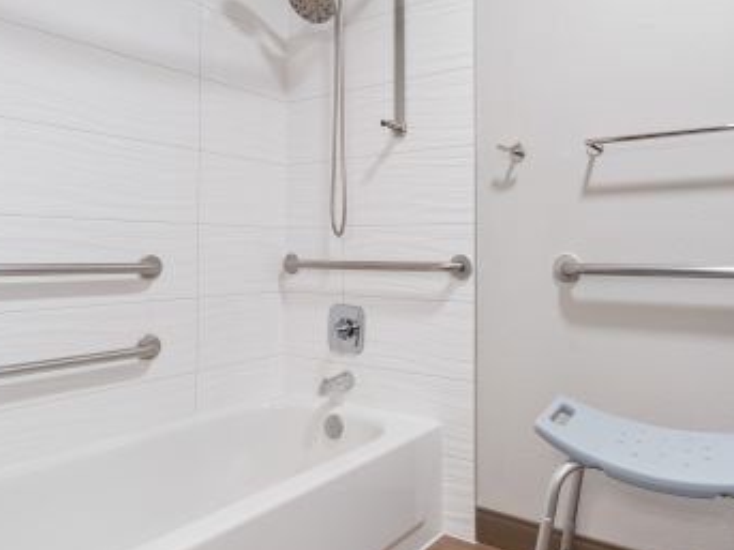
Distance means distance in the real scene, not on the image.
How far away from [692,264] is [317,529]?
0.95 meters

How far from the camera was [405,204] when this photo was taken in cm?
143

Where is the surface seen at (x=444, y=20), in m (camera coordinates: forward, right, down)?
(1.34, 0.22, -0.71)

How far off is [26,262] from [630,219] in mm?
1342

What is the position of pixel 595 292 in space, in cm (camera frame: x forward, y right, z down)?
(111, 55, 4)

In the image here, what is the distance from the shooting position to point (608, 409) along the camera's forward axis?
110 centimetres

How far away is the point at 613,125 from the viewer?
1.08 metres

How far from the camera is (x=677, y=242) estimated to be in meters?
1.00

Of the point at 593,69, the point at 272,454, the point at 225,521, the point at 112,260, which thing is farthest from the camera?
the point at 272,454

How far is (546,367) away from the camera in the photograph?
1.19 metres

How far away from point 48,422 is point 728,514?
1.50 metres

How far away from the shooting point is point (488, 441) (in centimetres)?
130

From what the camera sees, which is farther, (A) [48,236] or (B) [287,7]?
(B) [287,7]

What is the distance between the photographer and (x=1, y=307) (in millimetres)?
1189

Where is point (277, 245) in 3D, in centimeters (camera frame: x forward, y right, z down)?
(173, -28, -10)

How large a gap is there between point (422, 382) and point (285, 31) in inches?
48.9

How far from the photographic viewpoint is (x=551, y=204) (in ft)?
3.85

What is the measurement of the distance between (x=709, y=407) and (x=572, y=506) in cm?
36

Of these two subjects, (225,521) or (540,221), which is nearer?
(225,521)

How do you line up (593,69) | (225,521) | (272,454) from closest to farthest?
1. (225,521)
2. (593,69)
3. (272,454)

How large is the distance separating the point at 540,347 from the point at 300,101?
1116 millimetres

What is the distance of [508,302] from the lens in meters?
1.25

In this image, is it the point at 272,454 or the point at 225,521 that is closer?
the point at 225,521
